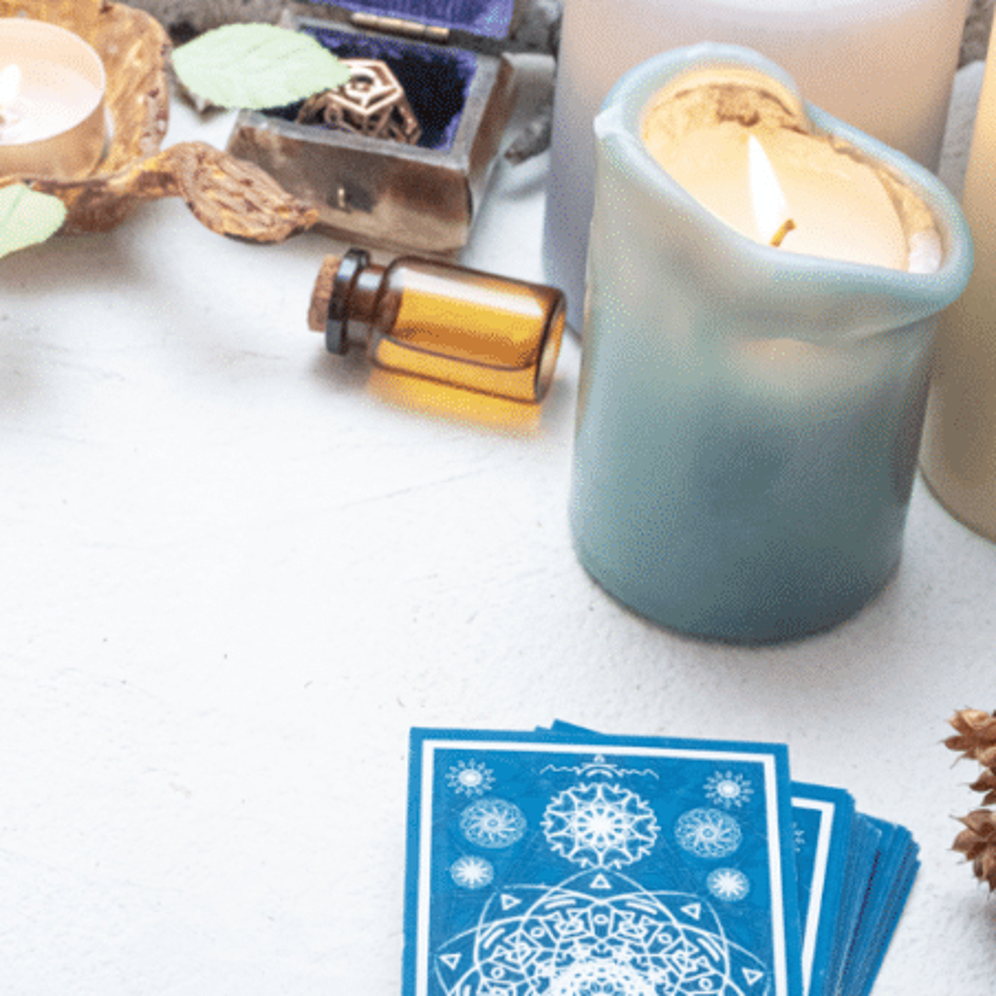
the teal pillar candle at pixel column 752, row 351 - width (centimetres): 7.0
the teal pillar candle at pixel column 752, row 351 distance from lens (centimetres): 66.7
sensor-to-wooden tealight holder at pixel column 124, row 104 distance (centimetres): 80.0
the teal pillar candle at pixel column 752, row 351 longest visible dimension (centimetres): 11.9
